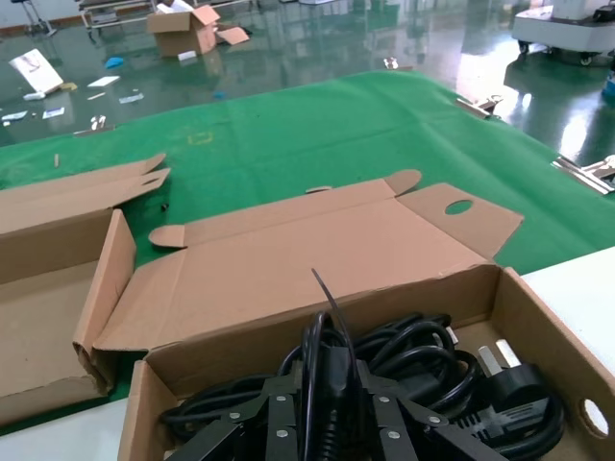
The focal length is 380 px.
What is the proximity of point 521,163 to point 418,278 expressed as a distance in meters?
0.29

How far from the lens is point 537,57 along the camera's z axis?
2.93 meters

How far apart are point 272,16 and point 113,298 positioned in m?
5.90

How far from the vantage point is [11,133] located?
274.6cm

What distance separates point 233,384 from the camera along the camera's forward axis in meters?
0.25

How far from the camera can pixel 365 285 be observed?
0.26m

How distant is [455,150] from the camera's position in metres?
0.49

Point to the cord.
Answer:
[332, 350]

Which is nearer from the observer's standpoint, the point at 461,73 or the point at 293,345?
the point at 293,345

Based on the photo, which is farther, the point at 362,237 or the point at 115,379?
the point at 362,237

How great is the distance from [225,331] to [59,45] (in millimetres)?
6437

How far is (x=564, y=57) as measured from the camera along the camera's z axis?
2.70 meters

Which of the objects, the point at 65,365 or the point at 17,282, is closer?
the point at 65,365

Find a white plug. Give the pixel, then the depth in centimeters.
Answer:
[492,358], 22.4 centimeters

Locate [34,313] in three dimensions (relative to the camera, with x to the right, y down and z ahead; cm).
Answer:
(-25.4, 7.5, 34.4)

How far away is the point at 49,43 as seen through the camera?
524.1 centimetres

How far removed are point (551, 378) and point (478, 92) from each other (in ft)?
9.30

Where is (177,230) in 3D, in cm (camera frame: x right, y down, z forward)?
(-14.7, -0.3, 41.9)

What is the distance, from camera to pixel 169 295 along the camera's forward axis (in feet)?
0.98
